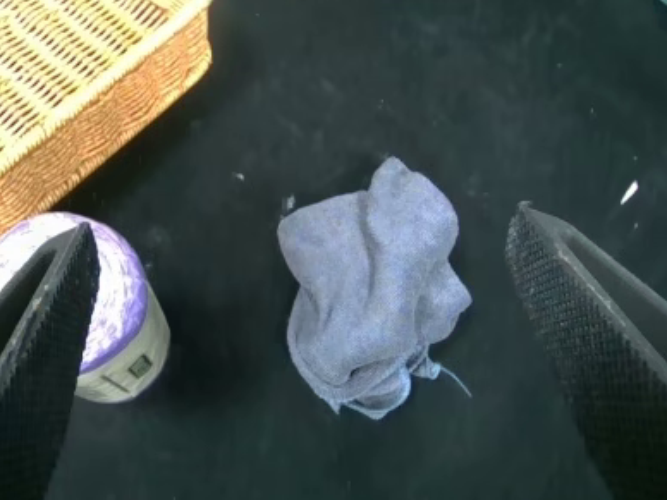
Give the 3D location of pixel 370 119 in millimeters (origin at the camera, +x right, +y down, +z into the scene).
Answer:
(23, -86, 375)

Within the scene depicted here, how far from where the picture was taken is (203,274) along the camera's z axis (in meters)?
0.31

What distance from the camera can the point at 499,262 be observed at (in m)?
0.36

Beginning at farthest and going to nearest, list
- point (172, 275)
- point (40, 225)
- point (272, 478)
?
point (172, 275) > point (272, 478) > point (40, 225)

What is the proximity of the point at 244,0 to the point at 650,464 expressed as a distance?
15.05 inches

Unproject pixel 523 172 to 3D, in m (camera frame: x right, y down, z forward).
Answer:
(0.123, -0.051, 0.386)

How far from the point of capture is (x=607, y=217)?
38.9cm

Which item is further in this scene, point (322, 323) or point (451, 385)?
point (451, 385)

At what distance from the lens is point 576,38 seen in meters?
0.44

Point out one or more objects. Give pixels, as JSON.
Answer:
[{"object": "roll", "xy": [90, 317]}]

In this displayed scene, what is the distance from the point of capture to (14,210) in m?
0.28

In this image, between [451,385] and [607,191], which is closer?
[451,385]

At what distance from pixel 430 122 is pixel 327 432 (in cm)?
21.3

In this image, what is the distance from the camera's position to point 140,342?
0.702ft

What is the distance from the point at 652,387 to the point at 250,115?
0.31m

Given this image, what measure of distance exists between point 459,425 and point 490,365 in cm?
4.0

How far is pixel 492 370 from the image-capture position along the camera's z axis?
0.33 metres

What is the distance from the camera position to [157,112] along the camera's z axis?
1.111 ft
